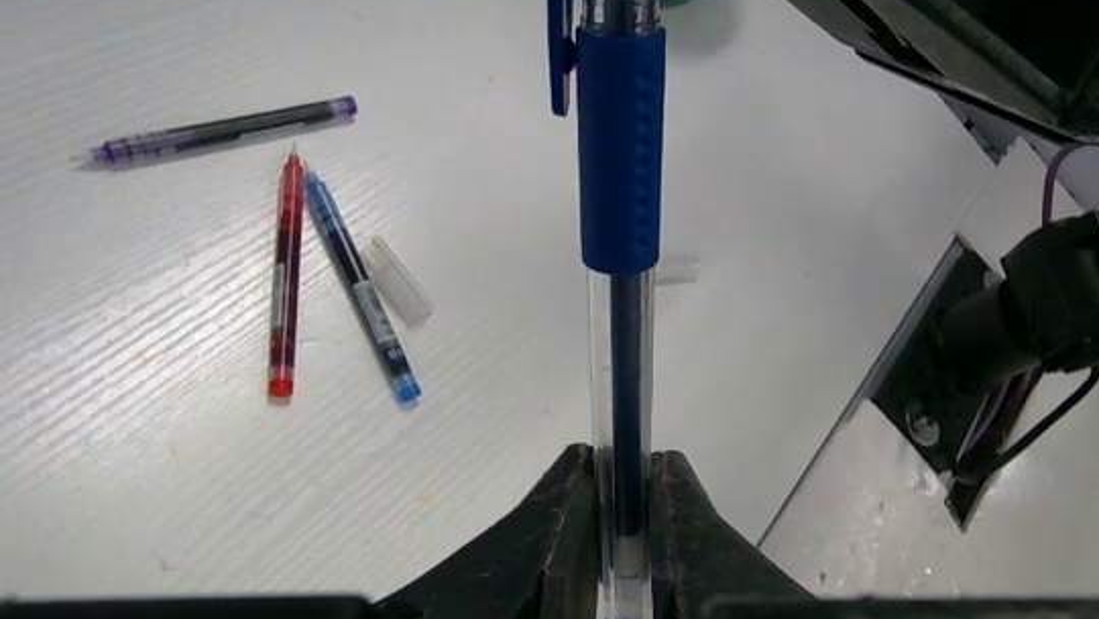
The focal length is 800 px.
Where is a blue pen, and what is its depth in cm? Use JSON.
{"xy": [322, 206], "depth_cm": 36.1}
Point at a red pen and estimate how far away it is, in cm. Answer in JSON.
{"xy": [292, 180], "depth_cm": 35.8}
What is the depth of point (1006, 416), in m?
0.590
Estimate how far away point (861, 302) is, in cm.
55.1
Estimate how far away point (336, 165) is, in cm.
37.8
